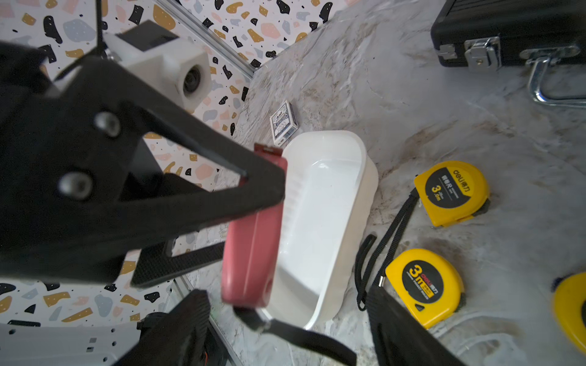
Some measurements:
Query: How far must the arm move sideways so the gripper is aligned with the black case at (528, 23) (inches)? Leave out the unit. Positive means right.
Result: 7.9
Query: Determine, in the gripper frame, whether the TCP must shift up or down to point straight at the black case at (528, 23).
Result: up
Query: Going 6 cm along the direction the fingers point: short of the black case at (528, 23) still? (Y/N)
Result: Y
